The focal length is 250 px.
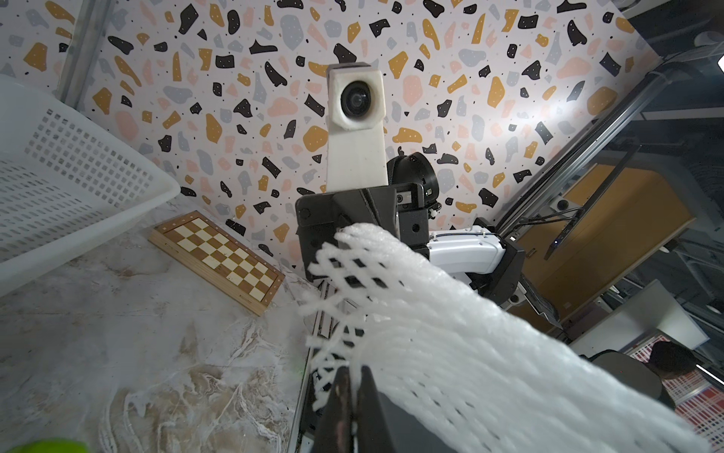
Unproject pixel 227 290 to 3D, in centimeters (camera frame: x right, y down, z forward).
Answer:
(-24.8, 9.7, 48.1)

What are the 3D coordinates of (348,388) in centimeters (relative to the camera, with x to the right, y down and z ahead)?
(-0.3, 4.5, 8.0)

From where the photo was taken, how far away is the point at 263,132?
0.63m

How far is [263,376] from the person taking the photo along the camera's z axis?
16.41 inches

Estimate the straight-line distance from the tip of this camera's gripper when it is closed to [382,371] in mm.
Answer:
21

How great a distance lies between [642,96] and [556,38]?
0.23 metres

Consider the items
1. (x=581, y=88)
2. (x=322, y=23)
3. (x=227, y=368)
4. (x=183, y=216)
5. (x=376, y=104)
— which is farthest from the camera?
(x=581, y=88)

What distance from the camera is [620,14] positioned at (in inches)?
22.16

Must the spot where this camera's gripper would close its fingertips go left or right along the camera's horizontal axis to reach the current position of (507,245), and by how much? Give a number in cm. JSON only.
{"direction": "right", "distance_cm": 23.5}

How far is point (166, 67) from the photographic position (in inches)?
22.77

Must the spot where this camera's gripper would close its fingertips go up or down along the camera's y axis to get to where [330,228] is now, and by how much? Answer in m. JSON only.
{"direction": "up", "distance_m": 0.056}

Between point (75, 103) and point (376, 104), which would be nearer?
point (376, 104)

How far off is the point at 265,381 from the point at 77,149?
0.47m

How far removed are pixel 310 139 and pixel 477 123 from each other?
0.42 m

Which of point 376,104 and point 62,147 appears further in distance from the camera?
point 62,147

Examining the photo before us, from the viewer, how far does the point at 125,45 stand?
0.56 m

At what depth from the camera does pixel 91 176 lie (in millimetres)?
424

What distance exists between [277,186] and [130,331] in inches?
16.73

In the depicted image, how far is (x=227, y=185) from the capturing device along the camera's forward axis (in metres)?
0.67

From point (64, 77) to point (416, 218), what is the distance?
0.81m

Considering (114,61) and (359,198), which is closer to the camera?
(359,198)

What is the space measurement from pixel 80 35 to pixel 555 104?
106.2 cm

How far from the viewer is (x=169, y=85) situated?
1.937 feet

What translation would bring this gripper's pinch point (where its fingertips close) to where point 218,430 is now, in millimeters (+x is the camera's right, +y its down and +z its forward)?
(-178, 182, 227)

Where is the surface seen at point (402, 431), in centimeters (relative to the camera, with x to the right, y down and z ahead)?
(2.9, 11.8, 16.4)

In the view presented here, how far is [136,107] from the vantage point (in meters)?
0.60

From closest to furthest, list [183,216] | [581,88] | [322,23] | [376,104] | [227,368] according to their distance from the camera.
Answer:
[376,104]
[227,368]
[183,216]
[322,23]
[581,88]
